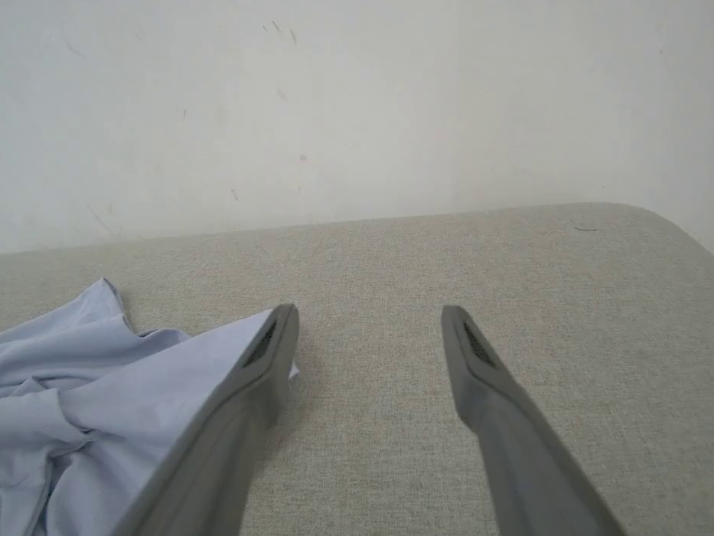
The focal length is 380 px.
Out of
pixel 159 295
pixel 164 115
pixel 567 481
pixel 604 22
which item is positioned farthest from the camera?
pixel 164 115

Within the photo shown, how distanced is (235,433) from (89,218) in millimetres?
758

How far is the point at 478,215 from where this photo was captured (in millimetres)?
449

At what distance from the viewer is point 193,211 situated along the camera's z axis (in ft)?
2.086

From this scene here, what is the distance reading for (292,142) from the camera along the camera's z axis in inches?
21.43

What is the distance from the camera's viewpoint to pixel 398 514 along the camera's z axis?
0.625 feet

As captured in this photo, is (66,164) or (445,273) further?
(66,164)

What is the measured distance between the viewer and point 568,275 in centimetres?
32.3

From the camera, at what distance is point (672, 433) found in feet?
0.666

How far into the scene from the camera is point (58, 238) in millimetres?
707

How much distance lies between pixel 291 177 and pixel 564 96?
1.282 feet

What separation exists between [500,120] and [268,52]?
31.4cm

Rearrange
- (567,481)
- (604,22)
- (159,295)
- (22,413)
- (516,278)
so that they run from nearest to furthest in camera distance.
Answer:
1. (567,481)
2. (22,413)
3. (516,278)
4. (159,295)
5. (604,22)

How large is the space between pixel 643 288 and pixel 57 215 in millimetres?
862

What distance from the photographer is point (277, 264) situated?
0.394 metres

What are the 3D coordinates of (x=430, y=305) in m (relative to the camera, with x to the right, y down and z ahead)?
(0.060, 0.031, 0.308)

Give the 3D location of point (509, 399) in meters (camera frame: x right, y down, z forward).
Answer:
(0.031, 0.027, 0.075)

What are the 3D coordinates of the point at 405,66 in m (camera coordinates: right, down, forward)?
(0.060, -0.253, 0.468)

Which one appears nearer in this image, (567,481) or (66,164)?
(567,481)

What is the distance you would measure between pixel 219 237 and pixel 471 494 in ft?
1.304

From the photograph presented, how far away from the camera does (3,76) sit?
0.522m

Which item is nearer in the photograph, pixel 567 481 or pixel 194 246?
pixel 567 481

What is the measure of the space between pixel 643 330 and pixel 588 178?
34.4 centimetres
